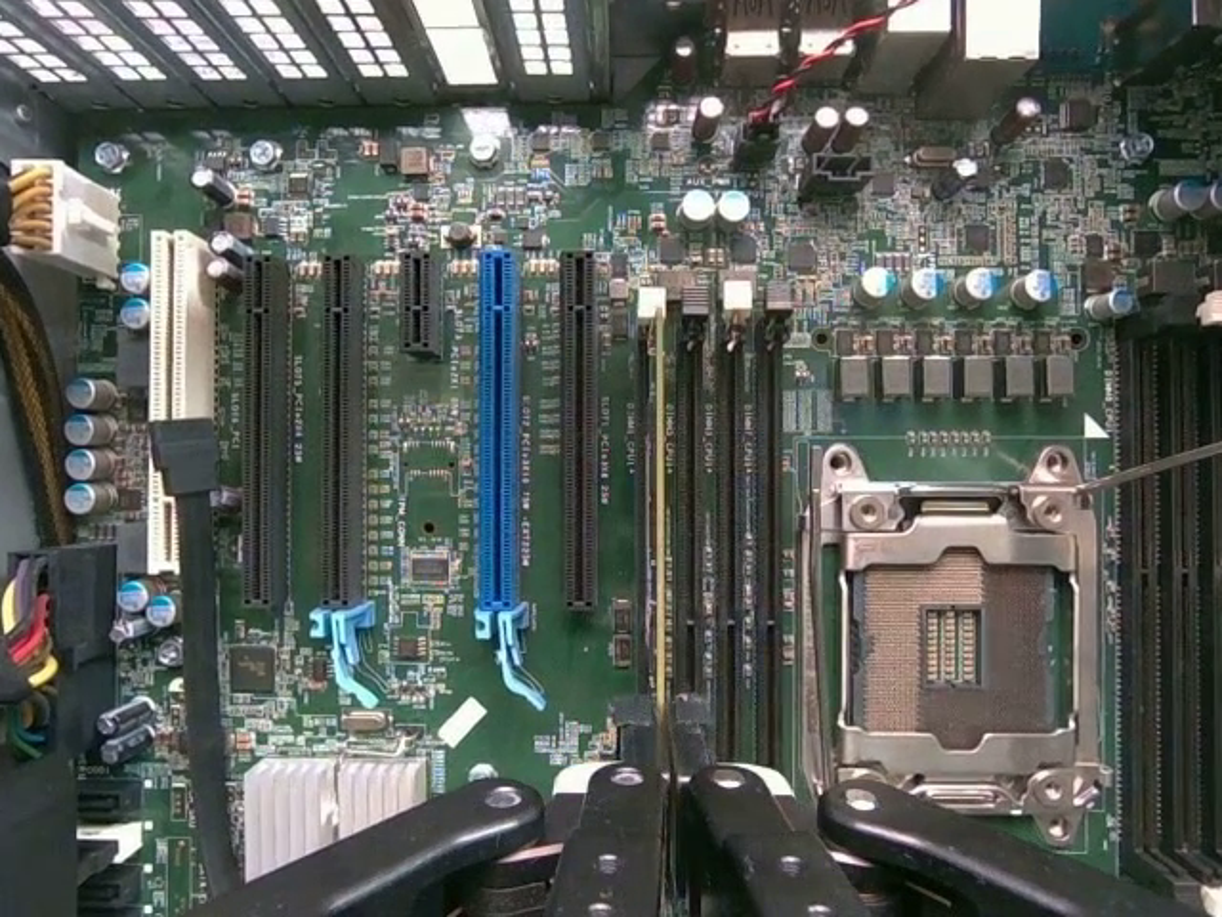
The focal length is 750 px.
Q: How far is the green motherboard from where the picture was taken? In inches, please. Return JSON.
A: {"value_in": 7.6}
